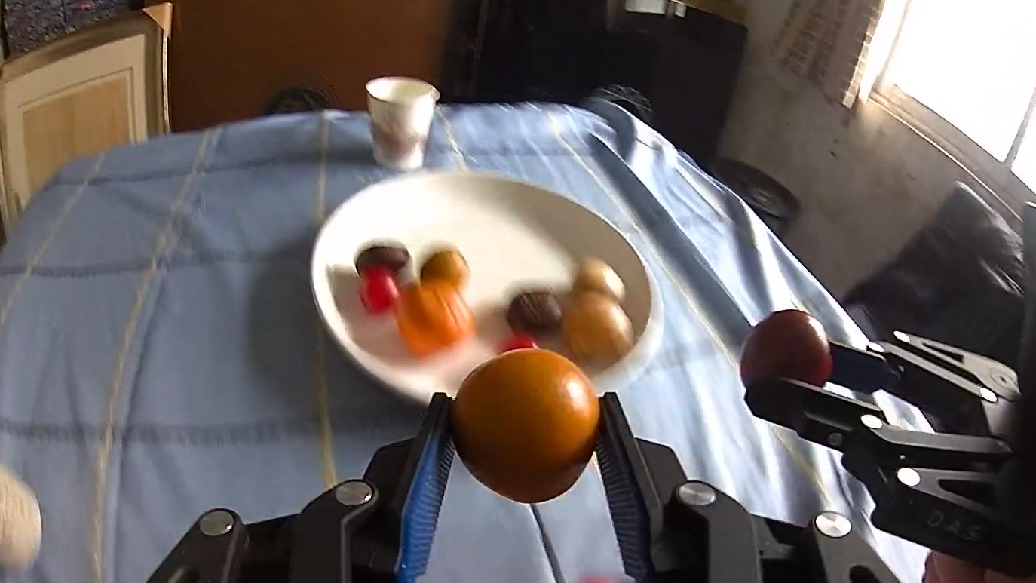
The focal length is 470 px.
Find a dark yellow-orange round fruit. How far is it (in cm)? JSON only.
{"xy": [523, 416], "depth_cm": 10.4}
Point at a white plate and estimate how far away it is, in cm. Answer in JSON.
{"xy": [519, 236], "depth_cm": 41.6}
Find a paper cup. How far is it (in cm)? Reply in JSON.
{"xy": [398, 103], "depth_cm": 42.0}
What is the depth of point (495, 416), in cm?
10.6
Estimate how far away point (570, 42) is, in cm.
119.2
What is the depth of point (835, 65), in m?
1.086
